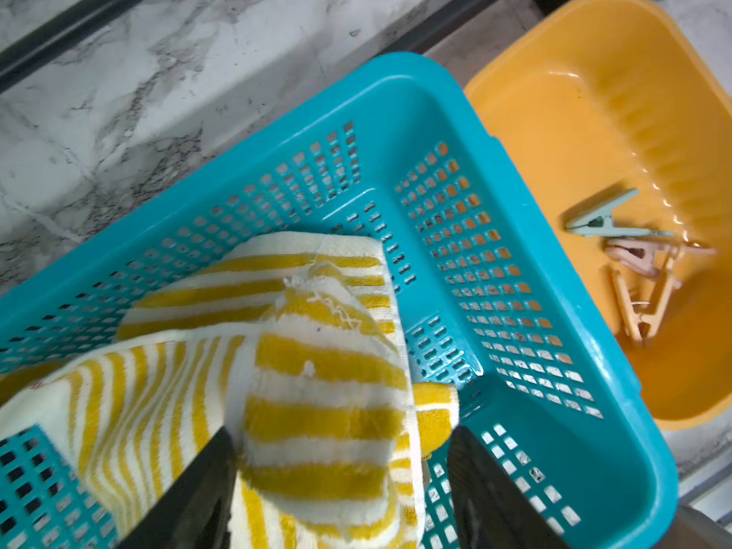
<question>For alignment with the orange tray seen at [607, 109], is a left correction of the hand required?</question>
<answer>no</answer>
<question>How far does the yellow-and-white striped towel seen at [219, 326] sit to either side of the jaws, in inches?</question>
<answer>left 2.5</answer>
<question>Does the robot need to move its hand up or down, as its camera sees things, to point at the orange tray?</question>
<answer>up</answer>
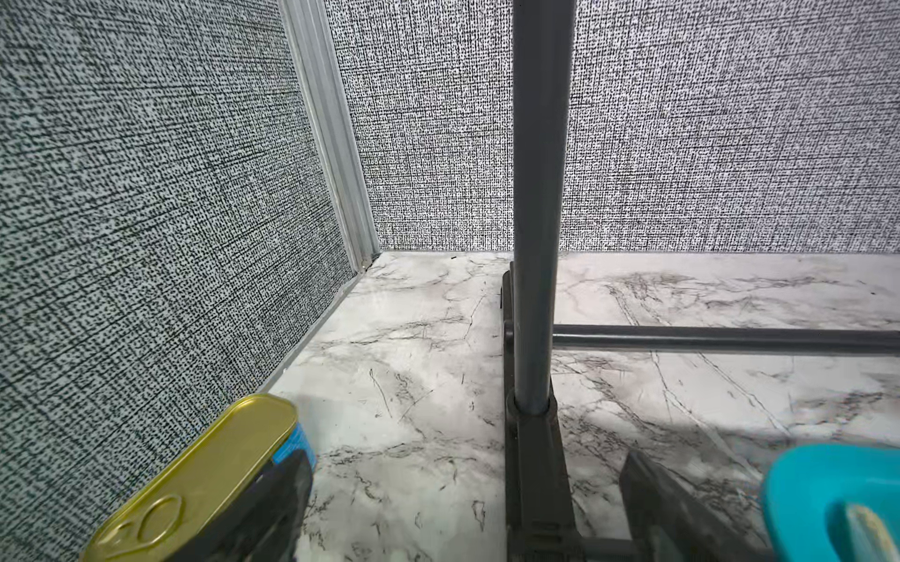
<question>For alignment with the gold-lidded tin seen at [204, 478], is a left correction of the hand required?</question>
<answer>yes</answer>
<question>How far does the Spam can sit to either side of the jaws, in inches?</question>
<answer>left 4.6</answer>
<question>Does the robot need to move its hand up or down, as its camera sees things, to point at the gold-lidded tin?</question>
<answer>down</answer>
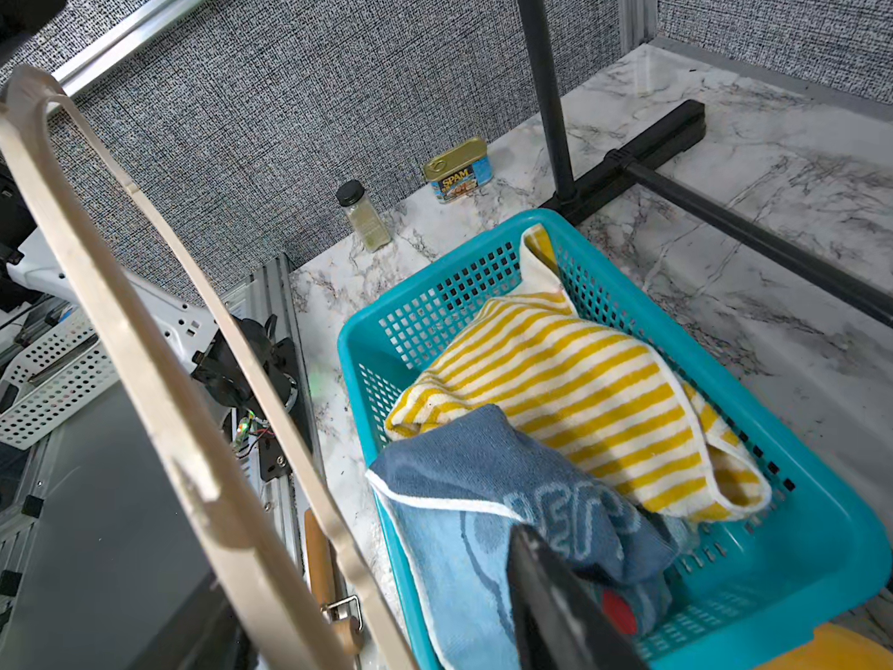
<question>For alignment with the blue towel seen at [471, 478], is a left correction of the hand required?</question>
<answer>no</answer>
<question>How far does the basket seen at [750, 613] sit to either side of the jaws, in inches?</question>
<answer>right 7.4</answer>
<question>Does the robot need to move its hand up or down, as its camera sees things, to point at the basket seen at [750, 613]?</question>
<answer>down</answer>
